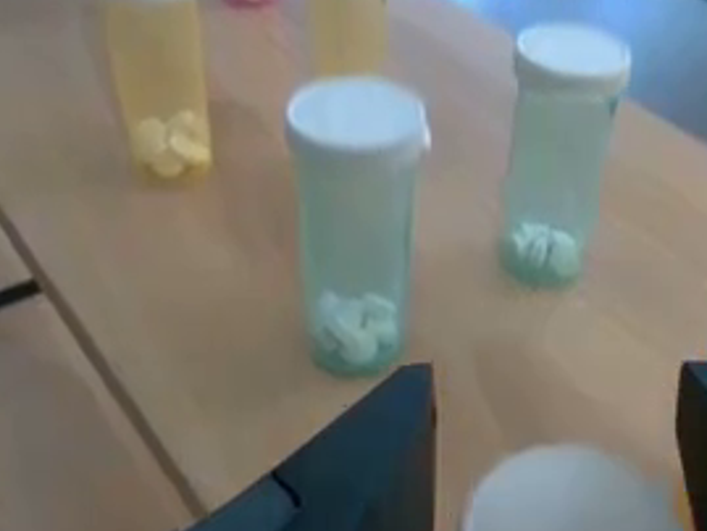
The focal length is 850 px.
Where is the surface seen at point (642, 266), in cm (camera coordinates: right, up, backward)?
(7.9, 0.0, -22.5)

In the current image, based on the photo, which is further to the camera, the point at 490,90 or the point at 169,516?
the point at 169,516

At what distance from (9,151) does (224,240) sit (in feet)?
0.25

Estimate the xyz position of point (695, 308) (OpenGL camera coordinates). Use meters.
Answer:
(0.089, -0.011, -0.212)

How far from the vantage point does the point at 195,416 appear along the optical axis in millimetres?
186

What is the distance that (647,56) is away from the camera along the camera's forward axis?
8.033 ft

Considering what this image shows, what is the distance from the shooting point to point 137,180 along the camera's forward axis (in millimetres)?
253

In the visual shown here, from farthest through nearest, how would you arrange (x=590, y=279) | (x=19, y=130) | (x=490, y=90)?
1. (x=490, y=90)
2. (x=19, y=130)
3. (x=590, y=279)

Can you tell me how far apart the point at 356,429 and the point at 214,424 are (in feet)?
0.34

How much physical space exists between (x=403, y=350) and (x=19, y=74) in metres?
0.18

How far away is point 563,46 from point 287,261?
0.293ft

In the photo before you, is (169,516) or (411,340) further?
(169,516)

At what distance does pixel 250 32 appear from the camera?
12.82 inches

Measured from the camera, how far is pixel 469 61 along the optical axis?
0.32 metres

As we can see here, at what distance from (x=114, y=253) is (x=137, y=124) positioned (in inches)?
1.62

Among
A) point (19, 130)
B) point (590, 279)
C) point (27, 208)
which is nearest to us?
point (590, 279)

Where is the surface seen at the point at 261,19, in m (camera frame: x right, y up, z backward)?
(-0.034, 0.095, -0.336)

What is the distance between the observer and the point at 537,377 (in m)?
0.20

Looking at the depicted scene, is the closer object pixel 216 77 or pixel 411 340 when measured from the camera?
pixel 411 340

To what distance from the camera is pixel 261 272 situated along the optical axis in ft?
0.73

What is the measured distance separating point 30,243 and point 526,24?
2.56 m

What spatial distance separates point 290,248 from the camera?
230 millimetres

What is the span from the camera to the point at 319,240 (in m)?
0.18
